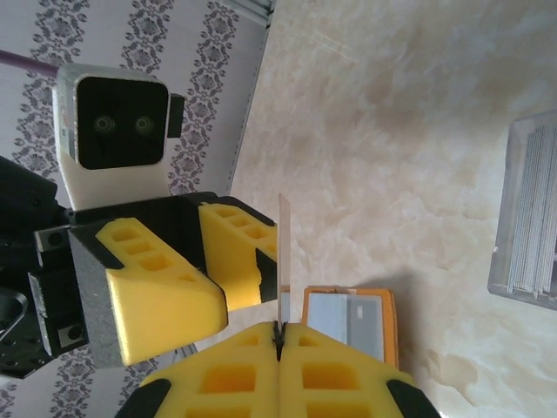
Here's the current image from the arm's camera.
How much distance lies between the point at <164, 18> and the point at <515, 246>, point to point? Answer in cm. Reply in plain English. The distance of the point at <164, 18> from the point at <515, 246> is about 71.7cm.
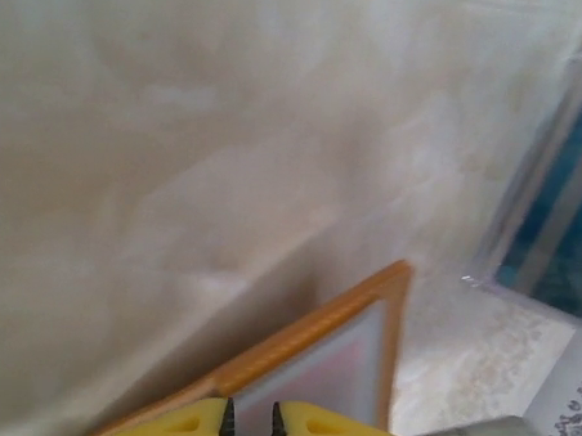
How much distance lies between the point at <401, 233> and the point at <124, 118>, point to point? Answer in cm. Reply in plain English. The distance of the point at <401, 233> from the point at <124, 118> is about 10.9cm.
